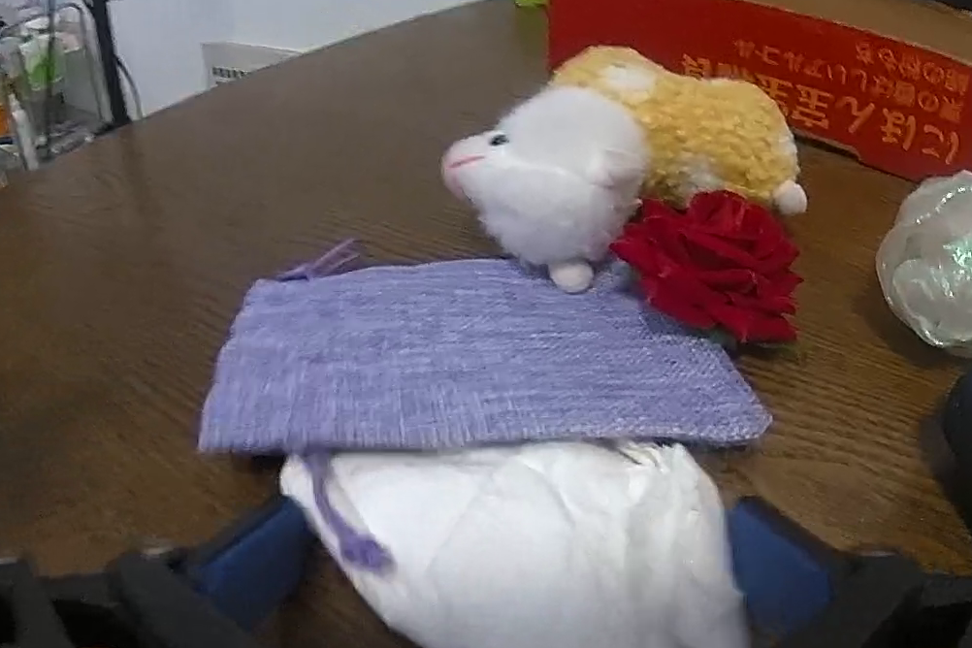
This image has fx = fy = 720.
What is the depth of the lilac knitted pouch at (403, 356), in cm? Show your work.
True size ≈ 14.7 cm
Opposite edges: (216, 360), (726, 350)
Size in the image = sqrt((726 - 216)^2 + (360 - 350)^2) = 510 px
Depth = focal length * true size / size in the image = 720 * 14.7 / 510 = 20.8 cm
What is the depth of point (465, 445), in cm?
16.8
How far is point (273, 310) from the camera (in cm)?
21.4
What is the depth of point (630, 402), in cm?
18.5
